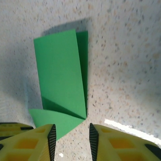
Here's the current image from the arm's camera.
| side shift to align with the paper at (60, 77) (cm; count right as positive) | -1.5 |
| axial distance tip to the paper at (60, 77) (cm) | 9.1 |
